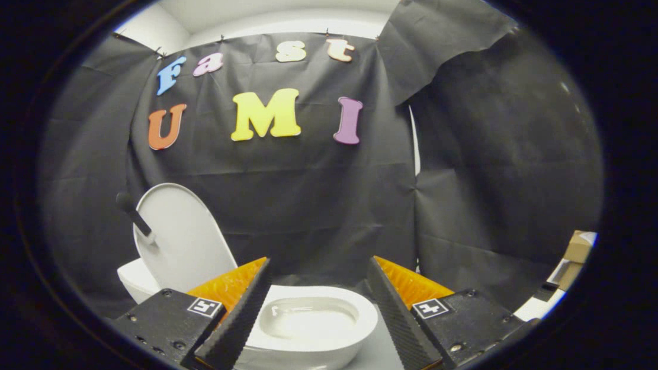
Along the viewing direction, how far away is the point at (401, 225) in cm? No need to be exact. Digits only. 104
Does the point at (434, 193) lie farther from the camera than the point at (463, 218)? yes
What's the z-distance of the point at (285, 234) from the camera in cm? No need to be exact. Digits only. 107
I need to know: is the point at (397, 67) nearer the camera than the point at (472, 96) is? no
How far from the camera would you say the point at (325, 211) is in cm? No need to be exact. Digits only. 109
Measure the point at (401, 225) to the point at (397, 67), straight line. Measure in cm. No need to be exact. Digits only. 107
